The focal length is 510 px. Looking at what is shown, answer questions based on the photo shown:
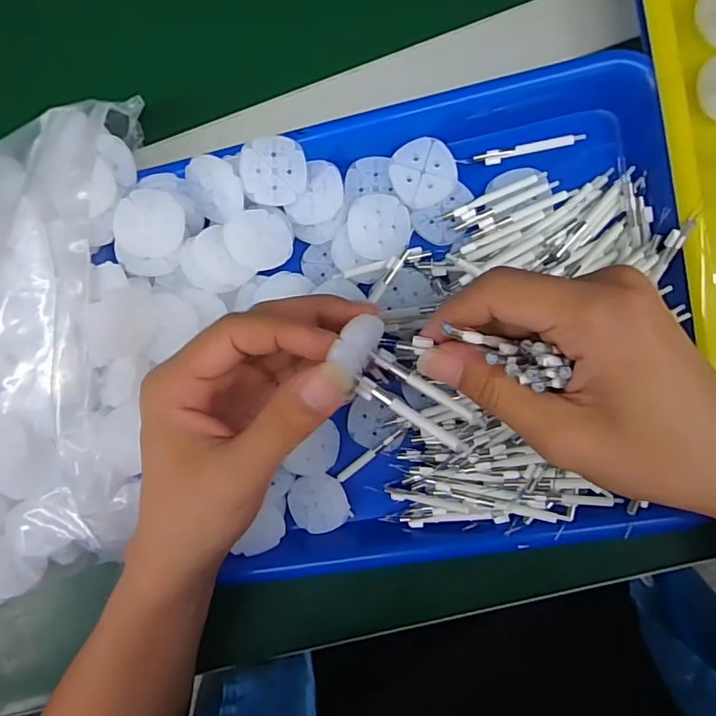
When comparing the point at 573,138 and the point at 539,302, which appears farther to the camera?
the point at 573,138

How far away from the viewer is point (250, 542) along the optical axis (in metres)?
0.303

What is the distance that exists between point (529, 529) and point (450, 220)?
0.176 meters

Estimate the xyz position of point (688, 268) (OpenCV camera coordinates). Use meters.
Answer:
(0.168, -0.045, 0.258)

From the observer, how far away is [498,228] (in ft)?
0.913

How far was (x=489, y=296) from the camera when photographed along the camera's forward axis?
0.182 metres

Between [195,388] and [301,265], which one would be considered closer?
[195,388]

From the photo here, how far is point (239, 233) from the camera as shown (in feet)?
0.907

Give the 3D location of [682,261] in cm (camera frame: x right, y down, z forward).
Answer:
(16.3, -4.8, 25.4)

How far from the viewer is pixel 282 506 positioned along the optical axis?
30.9 cm

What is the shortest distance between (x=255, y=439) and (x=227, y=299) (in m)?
0.113

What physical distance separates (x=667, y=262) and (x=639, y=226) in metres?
0.027

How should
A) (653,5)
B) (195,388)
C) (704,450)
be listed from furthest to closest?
(653,5)
(195,388)
(704,450)

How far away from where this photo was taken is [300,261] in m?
0.304

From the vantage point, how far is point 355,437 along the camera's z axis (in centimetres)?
30.3

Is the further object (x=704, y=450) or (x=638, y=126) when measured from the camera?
(x=638, y=126)

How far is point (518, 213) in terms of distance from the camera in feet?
0.911

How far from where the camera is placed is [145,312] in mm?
263

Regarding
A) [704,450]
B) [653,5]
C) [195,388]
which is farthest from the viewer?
[653,5]

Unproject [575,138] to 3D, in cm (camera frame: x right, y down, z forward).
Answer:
(12.0, -12.1, 28.0)

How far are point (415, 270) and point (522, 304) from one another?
0.119 m

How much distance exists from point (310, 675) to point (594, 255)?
304 mm

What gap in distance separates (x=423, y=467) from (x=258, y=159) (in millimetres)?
192
